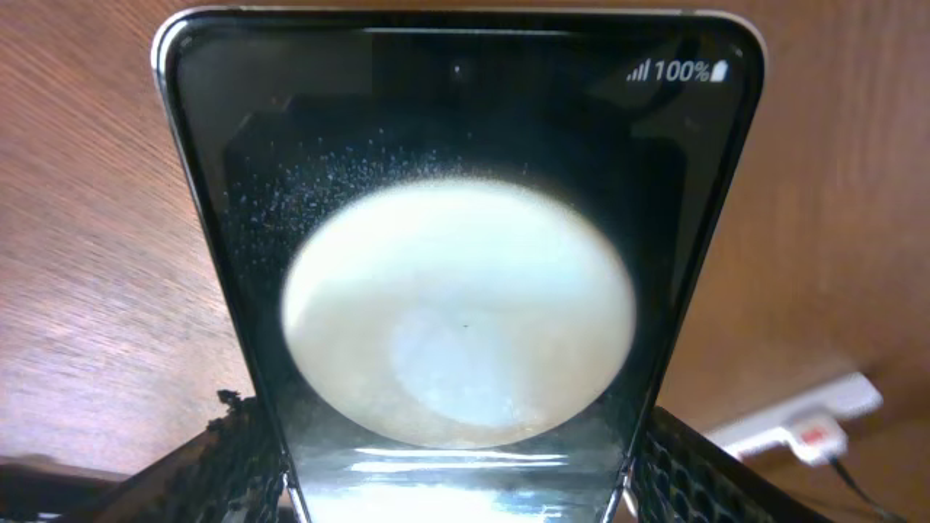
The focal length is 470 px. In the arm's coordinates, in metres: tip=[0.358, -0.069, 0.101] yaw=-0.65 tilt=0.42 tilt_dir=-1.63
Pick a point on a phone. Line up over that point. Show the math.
Phone: at (459, 166)
Going straight down, the gripper lands at: (461, 429)
Offset right in the picture ≈ 0.002 m
Offset up in the picture ≈ 0.055 m
Picture right, in the arm's axes = (cos(yaw), sin(yaw)) = (cos(-0.65), sin(-0.65)) = (0.796, -0.605)
Picture up, in the arm's axes = (-sin(yaw), cos(yaw)) = (0.605, 0.796)
Move = offset right * picture right + offset up * picture up = 0.002 * (0.796, -0.605) + 0.055 * (0.605, 0.796) = (0.035, 0.043) m
New position = tip + move = (0.358, -0.069) + (0.035, 0.043) = (0.393, -0.026) m
Distance to move = sqrt(0.035^2 + 0.043^2) = 0.055 m
Lined up to begin with (within 0.02 m)? 0.055 >= 0.02, so no
